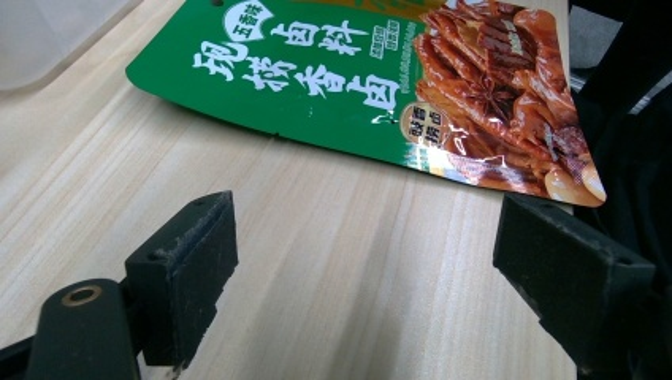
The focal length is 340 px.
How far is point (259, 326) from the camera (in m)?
0.122
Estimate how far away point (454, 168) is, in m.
0.163
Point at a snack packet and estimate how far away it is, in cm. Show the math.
Location: (411, 83)
Edge pixels: (160, 32), (574, 110)
Size in the image = sqrt((574 - 160)^2 + (110 - 32)^2) = 421 px
Physical size: about 22.5 cm
Distance = focal length * physical size / size in the image = 340 * 22.5 / 421 = 18.2 cm
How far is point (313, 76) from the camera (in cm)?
16.9
